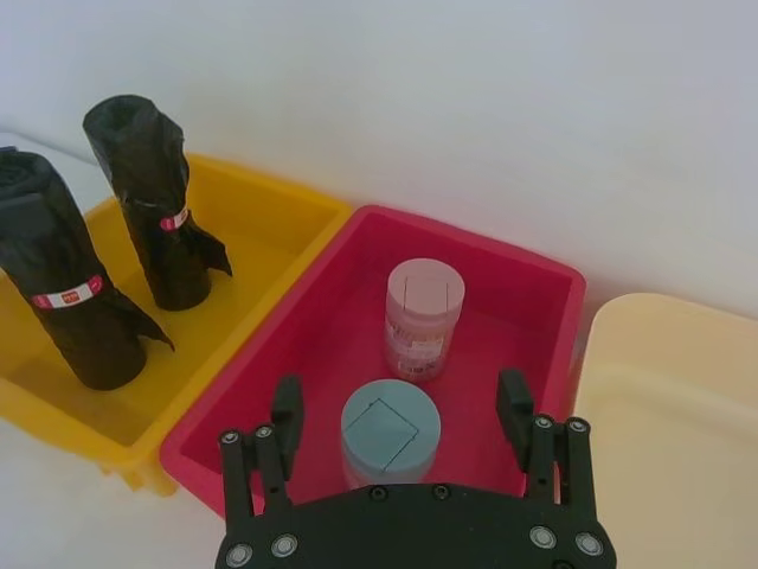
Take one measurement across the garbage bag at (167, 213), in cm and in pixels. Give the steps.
Real size: about 16.1 cm
Edges: (119, 97), (203, 299)
Apparent size = sqrt((203 - 119)^2 + (299 - 97)^2) = 219 px
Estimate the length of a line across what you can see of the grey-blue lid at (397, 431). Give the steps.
Real size: about 4.8 cm
Edges: (342, 431), (439, 431)
Apparent size = 439 - 342 = 97 px
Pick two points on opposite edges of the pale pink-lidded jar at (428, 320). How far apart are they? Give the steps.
Real size: about 4.4 cm
Edges: (386, 315), (454, 324)
Apparent size = sqrt((454 - 386)^2 + (324 - 315)^2) = 69 px
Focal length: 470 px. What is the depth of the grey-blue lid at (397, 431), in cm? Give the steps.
Distance = focal length * real size / apparent size = 470 * 4.8 / 97 = 23.3 cm
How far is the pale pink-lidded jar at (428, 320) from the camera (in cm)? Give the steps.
Distance = focal length * real size / apparent size = 470 * 4.4 / 69 = 30.0 cm
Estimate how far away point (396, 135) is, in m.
0.344
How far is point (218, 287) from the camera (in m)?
0.397
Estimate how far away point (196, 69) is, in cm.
38.2
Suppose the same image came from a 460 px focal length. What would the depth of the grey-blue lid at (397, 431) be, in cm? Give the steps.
Distance = focal length * real size / apparent size = 460 * 4.8 / 97 = 22.8 cm
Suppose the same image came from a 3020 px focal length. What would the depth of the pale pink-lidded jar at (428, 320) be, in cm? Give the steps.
Distance = focal length * real size / apparent size = 3020 * 4.4 / 69 = 192.6 cm
